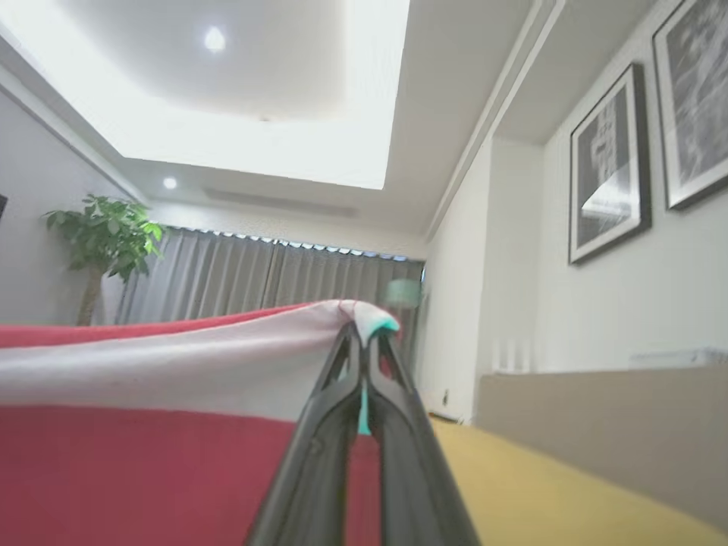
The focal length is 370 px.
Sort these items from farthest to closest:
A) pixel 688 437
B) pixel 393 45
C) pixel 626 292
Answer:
1. pixel 393 45
2. pixel 626 292
3. pixel 688 437

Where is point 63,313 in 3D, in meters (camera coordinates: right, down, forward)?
(-2.472, 0.330, 2.978)

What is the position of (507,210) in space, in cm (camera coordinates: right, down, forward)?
(74.2, -32.1, 196.0)

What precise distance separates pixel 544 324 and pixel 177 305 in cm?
338.6

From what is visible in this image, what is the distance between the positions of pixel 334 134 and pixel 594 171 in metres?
1.706

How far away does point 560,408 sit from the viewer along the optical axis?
0.964 meters

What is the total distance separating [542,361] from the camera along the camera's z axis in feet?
5.393

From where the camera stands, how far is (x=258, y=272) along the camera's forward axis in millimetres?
3864

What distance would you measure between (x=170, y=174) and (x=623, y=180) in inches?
138.88

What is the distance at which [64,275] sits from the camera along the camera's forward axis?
9.751 feet

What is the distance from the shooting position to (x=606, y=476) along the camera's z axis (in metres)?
0.739

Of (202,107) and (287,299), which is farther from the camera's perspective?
(287,299)

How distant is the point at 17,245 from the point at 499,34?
128.40 inches

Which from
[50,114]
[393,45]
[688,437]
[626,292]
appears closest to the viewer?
[688,437]

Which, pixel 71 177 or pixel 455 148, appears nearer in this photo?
pixel 455 148

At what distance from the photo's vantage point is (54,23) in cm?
204.3

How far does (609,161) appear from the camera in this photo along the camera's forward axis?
137.0 cm

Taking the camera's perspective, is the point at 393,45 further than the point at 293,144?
No

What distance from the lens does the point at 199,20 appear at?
76.66 inches

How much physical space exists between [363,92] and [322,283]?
203.7 centimetres

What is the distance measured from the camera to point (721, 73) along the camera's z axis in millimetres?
927

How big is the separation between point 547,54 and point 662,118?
0.614 meters

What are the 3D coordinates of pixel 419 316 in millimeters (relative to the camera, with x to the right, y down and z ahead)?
(552, 436, 3685)
